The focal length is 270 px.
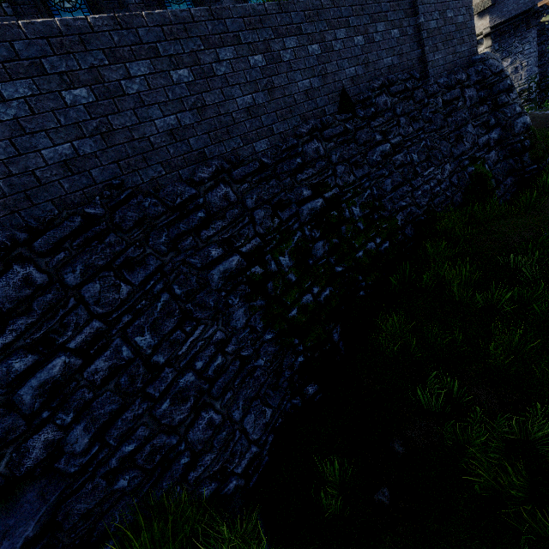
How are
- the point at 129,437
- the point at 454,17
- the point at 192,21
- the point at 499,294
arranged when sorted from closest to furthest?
the point at 129,437, the point at 192,21, the point at 499,294, the point at 454,17

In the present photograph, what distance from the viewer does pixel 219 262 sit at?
4.52m

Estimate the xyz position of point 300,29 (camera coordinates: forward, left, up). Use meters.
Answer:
(5.34, -0.51, 4.76)

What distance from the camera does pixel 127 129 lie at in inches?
153

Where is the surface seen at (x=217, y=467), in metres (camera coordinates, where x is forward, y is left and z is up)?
(4.14, 0.86, -2.92)

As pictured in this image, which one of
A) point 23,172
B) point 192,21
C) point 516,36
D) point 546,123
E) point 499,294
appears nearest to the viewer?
point 23,172

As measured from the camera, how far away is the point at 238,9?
462 centimetres

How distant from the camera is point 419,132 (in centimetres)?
732

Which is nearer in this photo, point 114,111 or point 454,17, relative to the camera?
point 114,111

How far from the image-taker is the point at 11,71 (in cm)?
320

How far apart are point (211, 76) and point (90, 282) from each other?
3708mm

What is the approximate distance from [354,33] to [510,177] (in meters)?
7.43

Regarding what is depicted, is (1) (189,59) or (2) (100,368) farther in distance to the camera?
(1) (189,59)

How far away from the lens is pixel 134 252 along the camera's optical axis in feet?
12.9

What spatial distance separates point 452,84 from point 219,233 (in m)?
8.77

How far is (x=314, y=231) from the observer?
5.55m

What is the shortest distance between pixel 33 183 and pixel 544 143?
15.1m

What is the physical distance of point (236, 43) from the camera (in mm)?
4652

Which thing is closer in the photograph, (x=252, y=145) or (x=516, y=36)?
(x=252, y=145)

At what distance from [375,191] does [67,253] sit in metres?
6.01

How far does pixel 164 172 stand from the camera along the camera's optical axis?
4203mm

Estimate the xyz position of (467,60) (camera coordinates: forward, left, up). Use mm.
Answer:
(8836, -6227, 6889)

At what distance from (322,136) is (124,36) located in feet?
12.1
